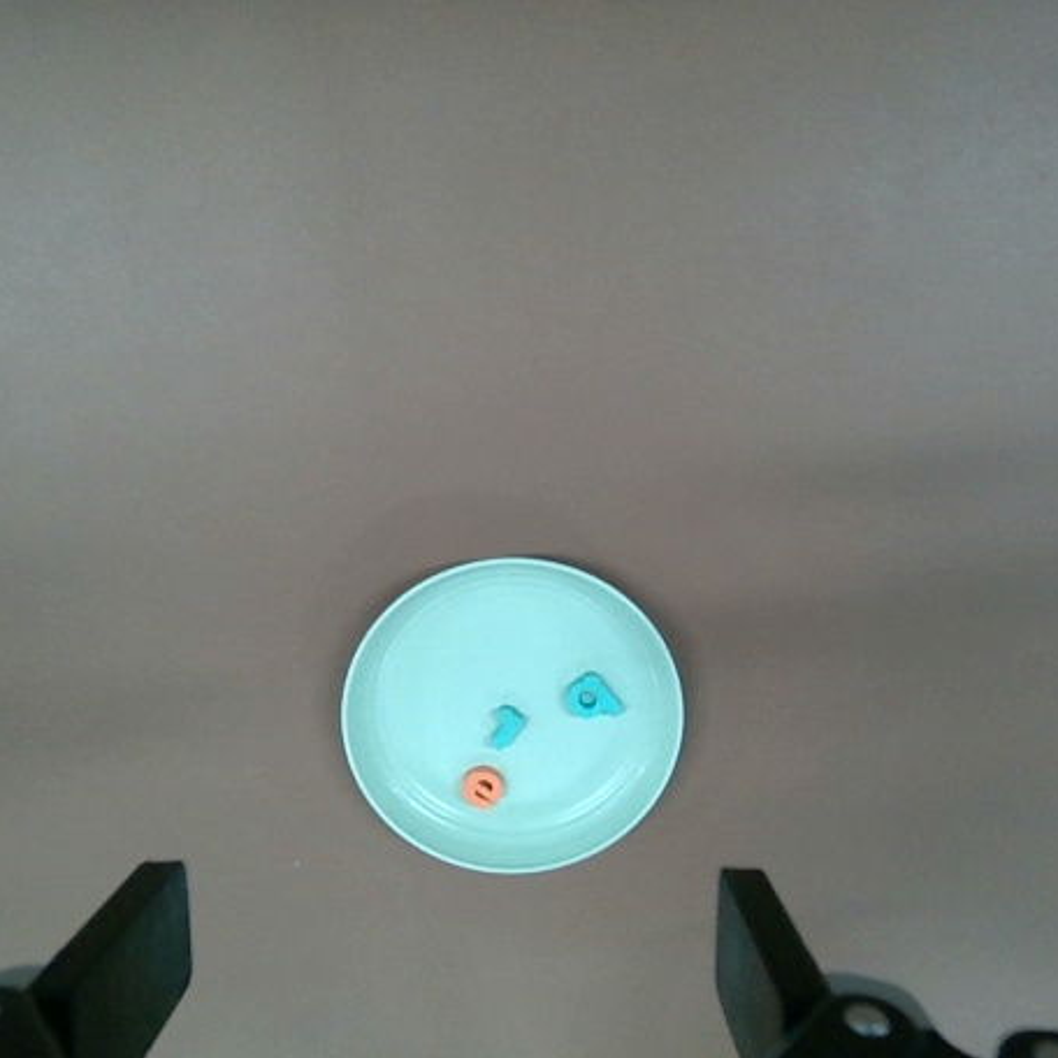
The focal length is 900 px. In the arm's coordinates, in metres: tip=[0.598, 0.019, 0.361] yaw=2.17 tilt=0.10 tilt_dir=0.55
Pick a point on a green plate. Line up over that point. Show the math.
Green plate: at (411, 699)
Where the gripper would land: (498, 527)
Error right in the picture ≈ -0.054 m
Error up in the picture ≈ -0.105 m
Picture right, in the arm's axes = (cos(yaw), sin(yaw)) = (cos(2.17), sin(2.17)) = (-0.564, 0.826)
Picture up, in the arm's axes = (-sin(yaw), cos(yaw)) = (-0.826, -0.564)
Move = error right × picture right + error up × picture up = -0.054 × (-0.564, 0.826) + (-0.105) × (-0.826, -0.564) = (0.117, 0.015) m
Target = tip + move = (0.598, 0.019) + (0.117, 0.015) = (0.715, 0.034) m
Length of the move = √(0.117² + 0.015²) = 0.118 m
Lined up before the move (within 0.02 m)? 0.118 ≥ 0.02, so no
